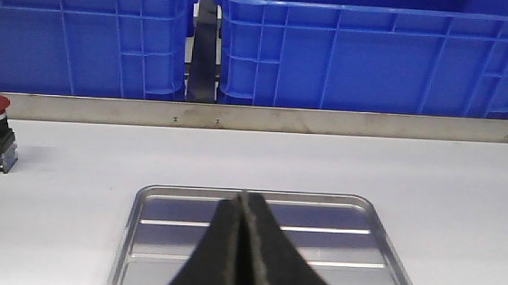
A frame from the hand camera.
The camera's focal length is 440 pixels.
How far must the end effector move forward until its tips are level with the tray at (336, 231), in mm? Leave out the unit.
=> 258
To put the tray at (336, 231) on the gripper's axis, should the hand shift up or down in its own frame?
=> down
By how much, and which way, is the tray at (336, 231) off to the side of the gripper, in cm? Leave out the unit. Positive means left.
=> -9.2
